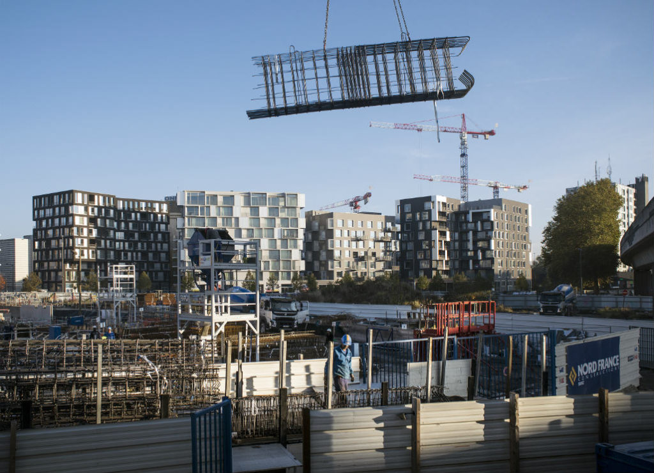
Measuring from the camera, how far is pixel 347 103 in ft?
65.1

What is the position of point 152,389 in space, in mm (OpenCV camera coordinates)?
(-4001, 3504, 12562)

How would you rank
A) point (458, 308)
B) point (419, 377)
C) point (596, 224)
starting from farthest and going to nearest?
1. point (596, 224)
2. point (458, 308)
3. point (419, 377)

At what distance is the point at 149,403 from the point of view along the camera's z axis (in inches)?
476

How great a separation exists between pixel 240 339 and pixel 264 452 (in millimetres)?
4502

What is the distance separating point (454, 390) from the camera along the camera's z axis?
1519cm

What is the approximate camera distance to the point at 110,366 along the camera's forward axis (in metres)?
12.0

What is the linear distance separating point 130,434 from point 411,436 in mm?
4082

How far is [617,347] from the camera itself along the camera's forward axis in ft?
47.4

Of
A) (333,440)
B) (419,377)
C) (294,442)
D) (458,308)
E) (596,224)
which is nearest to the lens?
(333,440)

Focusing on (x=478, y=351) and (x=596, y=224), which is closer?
(x=478, y=351)

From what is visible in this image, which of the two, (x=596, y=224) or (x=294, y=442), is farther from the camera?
(x=596, y=224)

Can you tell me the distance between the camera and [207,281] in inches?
843

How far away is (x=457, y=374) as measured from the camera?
1532 centimetres

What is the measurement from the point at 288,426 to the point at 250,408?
826mm

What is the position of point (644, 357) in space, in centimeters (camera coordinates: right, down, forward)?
(1331, 508, 2302)

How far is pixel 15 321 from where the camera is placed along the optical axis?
40.9 m

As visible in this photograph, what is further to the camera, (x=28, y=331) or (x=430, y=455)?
(x=28, y=331)

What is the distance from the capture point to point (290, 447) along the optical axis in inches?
399

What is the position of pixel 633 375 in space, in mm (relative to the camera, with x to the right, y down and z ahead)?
(8779, 3974, 15688)

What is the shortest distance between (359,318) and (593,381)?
25.8 meters

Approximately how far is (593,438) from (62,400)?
1046cm

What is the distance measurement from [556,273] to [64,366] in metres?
58.2
